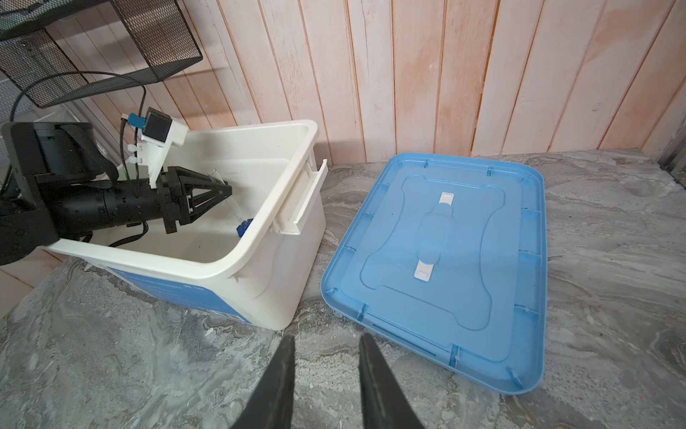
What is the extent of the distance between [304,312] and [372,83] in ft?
1.228

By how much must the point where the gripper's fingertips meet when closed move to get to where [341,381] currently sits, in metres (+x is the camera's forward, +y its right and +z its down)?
(0.170, 0.018, 0.127)

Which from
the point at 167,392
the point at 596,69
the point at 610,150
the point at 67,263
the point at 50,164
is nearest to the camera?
the point at 50,164

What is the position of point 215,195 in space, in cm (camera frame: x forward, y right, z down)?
(38.8, -17.8, -2.2)

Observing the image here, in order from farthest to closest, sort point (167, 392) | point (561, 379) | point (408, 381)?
point (167, 392)
point (561, 379)
point (408, 381)

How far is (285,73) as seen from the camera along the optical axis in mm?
455

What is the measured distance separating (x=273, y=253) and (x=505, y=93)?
43.3 centimetres

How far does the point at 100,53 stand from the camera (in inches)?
20.51

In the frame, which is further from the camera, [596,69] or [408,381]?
[596,69]

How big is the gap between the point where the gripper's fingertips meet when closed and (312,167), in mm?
219

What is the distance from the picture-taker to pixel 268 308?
267 mm

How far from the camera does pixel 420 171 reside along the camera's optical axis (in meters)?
0.455

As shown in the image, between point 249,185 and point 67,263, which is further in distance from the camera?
point 67,263

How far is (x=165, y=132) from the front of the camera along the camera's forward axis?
1.024 ft

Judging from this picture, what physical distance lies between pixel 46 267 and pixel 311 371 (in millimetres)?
729

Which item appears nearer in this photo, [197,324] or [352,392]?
[352,392]

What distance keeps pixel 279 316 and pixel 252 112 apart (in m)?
0.412

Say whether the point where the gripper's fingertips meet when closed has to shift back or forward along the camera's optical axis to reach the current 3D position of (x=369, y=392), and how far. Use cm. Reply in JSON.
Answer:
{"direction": "back", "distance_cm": 2.1}

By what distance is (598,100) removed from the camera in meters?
0.362

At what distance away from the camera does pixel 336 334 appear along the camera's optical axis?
300 millimetres

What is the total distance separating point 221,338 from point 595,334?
0.429m

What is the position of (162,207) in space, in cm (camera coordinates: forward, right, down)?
(31.7, -21.5, -0.3)

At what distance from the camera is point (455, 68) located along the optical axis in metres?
0.382

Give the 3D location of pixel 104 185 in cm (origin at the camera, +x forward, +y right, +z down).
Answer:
(30.5, -28.2, -3.0)

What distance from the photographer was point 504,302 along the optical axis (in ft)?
0.895

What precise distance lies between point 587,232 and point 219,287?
451 mm

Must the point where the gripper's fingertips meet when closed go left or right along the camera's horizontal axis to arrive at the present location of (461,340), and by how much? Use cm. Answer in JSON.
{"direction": "right", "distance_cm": 14.7}
